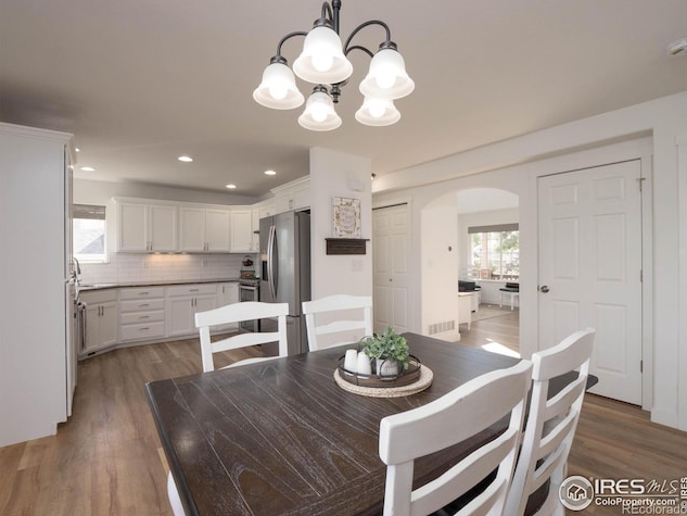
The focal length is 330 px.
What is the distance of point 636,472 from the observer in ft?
6.42

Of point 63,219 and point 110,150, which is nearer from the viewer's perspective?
point 63,219

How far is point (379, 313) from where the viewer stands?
529 cm

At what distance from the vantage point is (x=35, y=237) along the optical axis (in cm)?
234

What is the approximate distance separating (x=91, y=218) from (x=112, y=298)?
1.33 m

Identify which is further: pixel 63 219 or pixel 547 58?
pixel 63 219

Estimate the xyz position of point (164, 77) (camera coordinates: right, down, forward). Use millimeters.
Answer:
(-1186, -1193, 2198)

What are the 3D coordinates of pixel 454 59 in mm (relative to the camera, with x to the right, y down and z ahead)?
(675, -1210, 2013)

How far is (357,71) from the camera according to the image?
2164 mm

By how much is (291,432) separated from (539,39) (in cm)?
228

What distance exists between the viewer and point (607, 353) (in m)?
2.98

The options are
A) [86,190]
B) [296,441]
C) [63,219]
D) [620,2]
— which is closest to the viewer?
[296,441]

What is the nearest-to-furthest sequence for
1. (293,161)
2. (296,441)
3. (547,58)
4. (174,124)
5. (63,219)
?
(296,441), (547,58), (63,219), (174,124), (293,161)

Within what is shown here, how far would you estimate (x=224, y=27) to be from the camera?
173 cm

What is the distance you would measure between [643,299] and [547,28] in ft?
7.71

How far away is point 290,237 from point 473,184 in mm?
2303

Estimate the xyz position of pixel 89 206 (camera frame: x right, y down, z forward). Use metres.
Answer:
(-3.75, -0.75, 4.90)

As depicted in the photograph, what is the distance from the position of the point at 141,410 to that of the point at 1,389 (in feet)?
2.97

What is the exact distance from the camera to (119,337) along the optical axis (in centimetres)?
464

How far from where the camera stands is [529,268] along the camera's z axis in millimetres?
3492

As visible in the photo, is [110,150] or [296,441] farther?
[110,150]

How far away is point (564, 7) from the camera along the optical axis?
5.20 feet

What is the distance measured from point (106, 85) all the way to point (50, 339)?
6.06 ft
